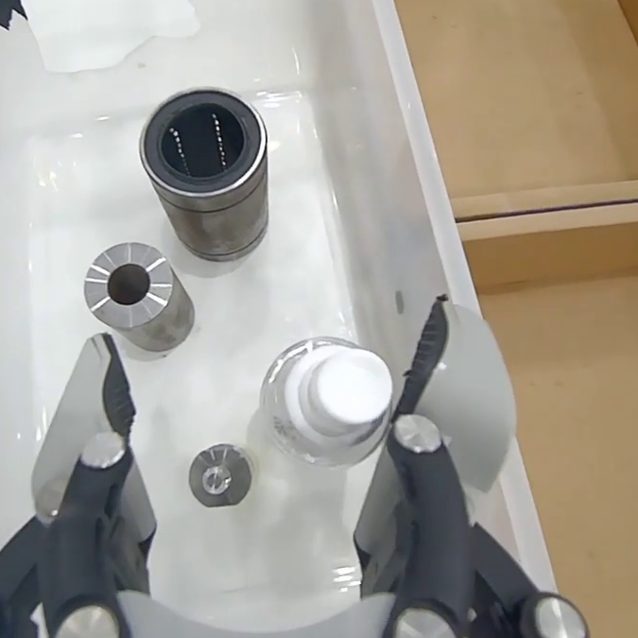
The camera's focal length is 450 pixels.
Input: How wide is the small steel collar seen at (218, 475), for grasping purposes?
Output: About 2.4 centimeters, judging by the image.
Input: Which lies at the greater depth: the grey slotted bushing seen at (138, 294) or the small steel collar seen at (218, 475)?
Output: The grey slotted bushing is further away.
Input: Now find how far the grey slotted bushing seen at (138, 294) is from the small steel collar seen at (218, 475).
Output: approx 8.6 centimeters
